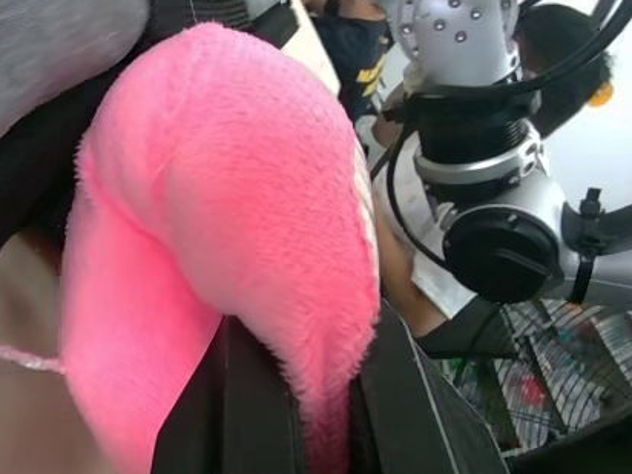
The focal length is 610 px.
<question>Depth of the pink fur at 224,206 from the viewer?</question>
<answer>approximately 7.0 cm</answer>
<question>Report the depth value at the point at 260,306.</question>
<answer>approximately 6.7 cm</answer>
<question>Depth reading at the point at 289,144?</question>
<answer>approximately 7.2 cm</answer>
<question>what is distance of the point at 75,52 to the camera</question>
<answer>approximately 9.1 cm</answer>
<question>If you measured straight from the point at 115,46 to the point at 198,88 with a ruler, what would you get?</question>
<answer>approximately 3.4 cm</answer>
<question>Please identify which of the point at 302,263 and the point at 118,405 is nearest the camera.</question>
<answer>the point at 302,263</answer>
<question>Could you estimate how far the point at 198,88 is from the camera?</question>
<answer>approximately 7.7 cm</answer>
